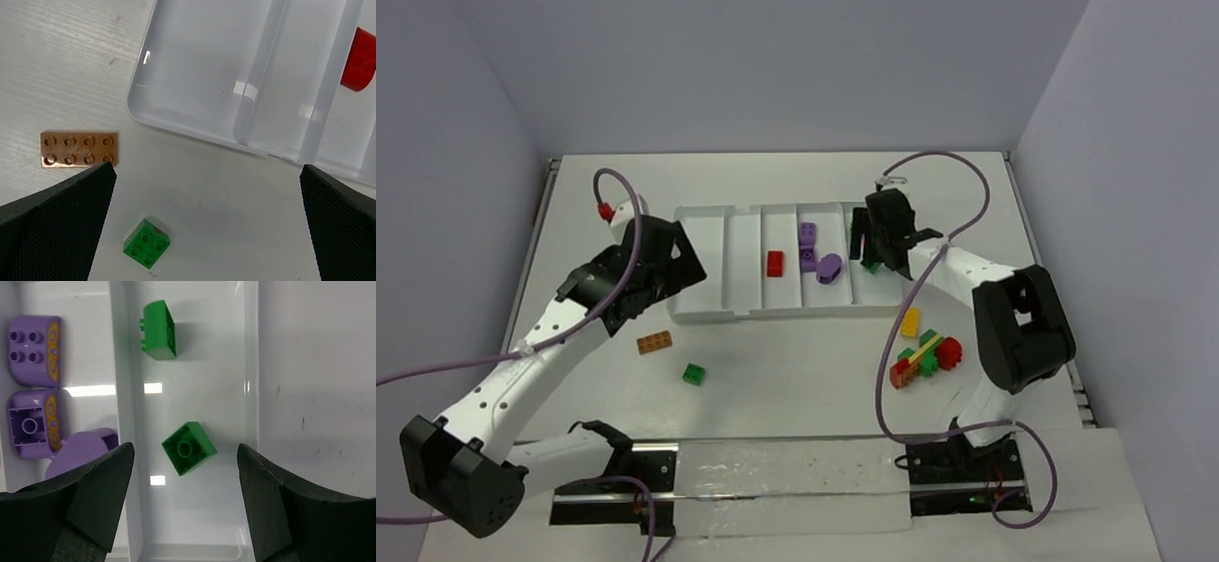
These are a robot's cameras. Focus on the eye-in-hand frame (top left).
Could you tell me how long the plate at (79, 148) is in the real world?
6.6 cm
Quick one: is the plate at (79, 148) under 2 cm wide? Reply YES or NO.
NO
What's the distance from my viewpoint to the plate at (79, 148)?
29.4 cm
